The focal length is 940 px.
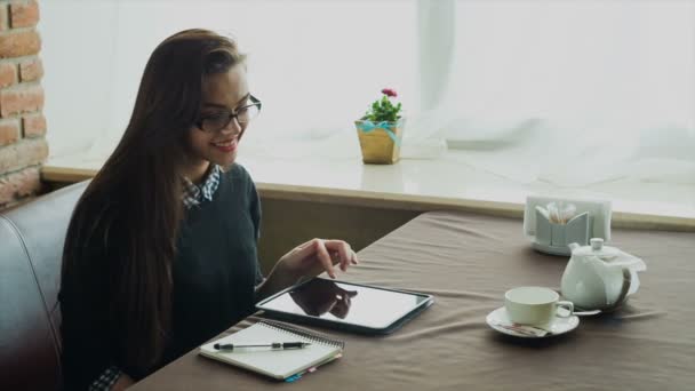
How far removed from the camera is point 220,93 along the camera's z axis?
157cm

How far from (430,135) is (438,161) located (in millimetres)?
73

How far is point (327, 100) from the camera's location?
103 inches

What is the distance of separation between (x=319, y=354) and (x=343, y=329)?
125 millimetres

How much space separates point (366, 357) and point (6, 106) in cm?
138

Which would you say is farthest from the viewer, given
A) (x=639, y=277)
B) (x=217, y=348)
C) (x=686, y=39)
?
(x=686, y=39)

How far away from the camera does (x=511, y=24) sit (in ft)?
7.79

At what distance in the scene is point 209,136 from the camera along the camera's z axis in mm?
1582

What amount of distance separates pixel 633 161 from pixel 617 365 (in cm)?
112

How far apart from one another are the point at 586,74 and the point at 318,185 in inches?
28.1

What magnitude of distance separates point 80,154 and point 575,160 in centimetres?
141

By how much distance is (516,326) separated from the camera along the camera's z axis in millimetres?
1393

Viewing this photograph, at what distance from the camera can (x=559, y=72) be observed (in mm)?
2340

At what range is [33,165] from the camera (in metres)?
2.45

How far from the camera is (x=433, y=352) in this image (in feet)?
4.35

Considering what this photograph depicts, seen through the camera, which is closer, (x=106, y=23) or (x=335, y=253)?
(x=335, y=253)

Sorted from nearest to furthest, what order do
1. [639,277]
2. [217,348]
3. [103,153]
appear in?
1. [217,348]
2. [639,277]
3. [103,153]

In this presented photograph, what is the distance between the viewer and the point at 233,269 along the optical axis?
1755 mm

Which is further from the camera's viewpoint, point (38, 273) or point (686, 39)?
point (686, 39)

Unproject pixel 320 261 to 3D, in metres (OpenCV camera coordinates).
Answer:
(-0.05, 0.12, 1.72)

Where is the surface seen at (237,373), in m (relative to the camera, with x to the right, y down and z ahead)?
(-0.15, 0.24, 1.26)

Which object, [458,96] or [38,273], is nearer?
[38,273]

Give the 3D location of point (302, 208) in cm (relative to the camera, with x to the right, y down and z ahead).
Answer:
(-11, 3, 236)
